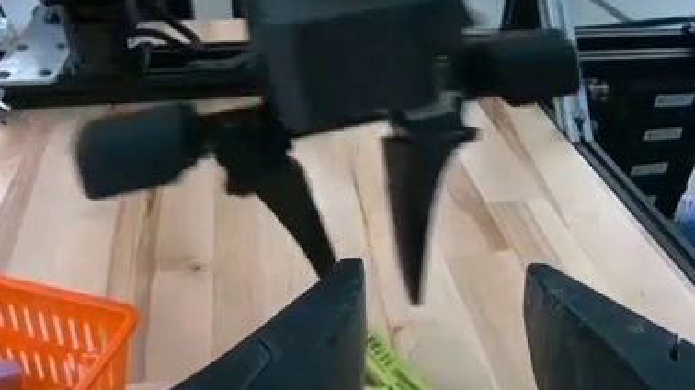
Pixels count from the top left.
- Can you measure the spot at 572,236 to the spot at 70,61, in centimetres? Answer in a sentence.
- As the crow flies, the spot at 572,236 to the spot at 70,61 is 39.4cm.
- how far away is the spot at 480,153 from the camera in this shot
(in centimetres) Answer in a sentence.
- The distance between the lens and the spot at 480,153 is 45.3cm.
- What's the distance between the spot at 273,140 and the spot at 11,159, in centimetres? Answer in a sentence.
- The actual distance between the spot at 273,140 and the spot at 11,159 is close to 27.1cm.
